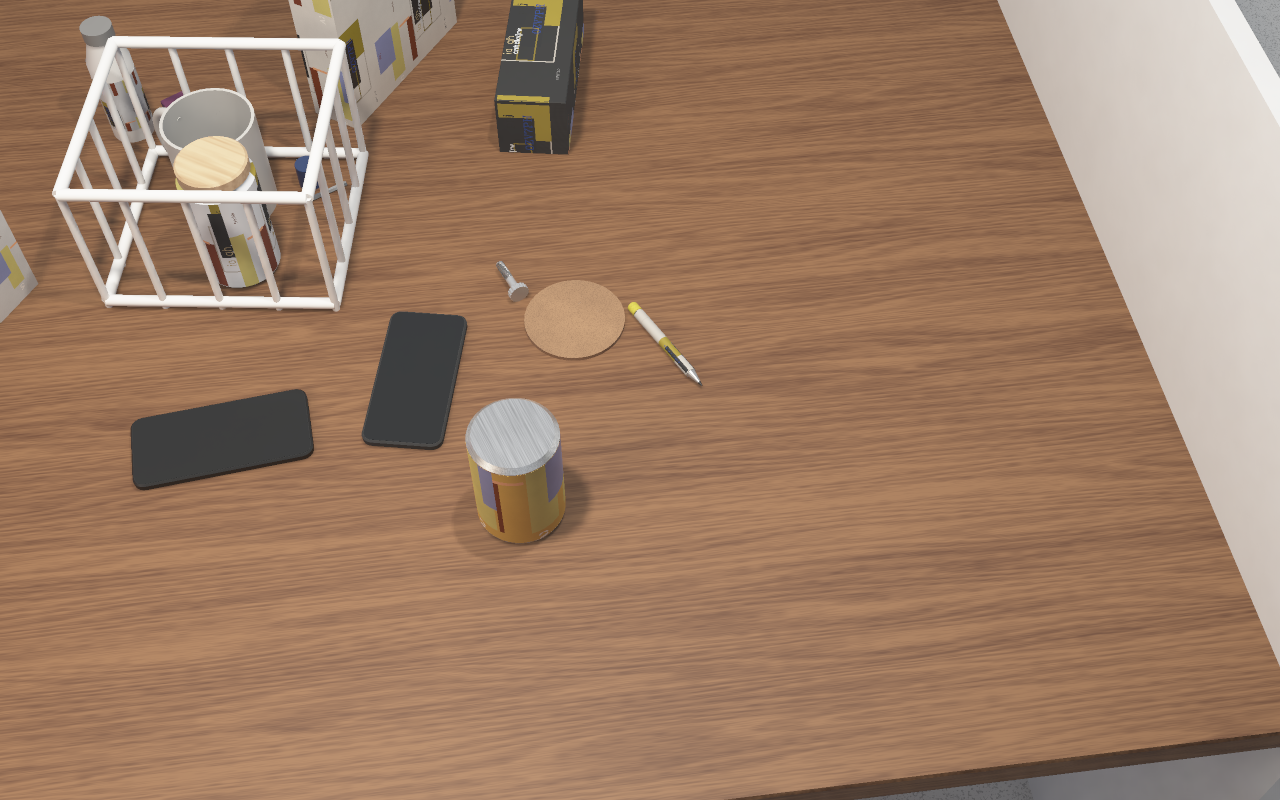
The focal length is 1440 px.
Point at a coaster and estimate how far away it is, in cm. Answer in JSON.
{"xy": [574, 320], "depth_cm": 132.5}
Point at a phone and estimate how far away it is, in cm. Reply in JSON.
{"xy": [221, 439], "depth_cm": 124.1}
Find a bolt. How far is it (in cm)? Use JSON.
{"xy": [515, 287], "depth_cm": 132.9}
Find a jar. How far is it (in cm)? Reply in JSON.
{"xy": [227, 220], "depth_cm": 127.6}
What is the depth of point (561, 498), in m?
1.176
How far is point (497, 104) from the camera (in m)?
1.408
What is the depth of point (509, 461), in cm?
110.5
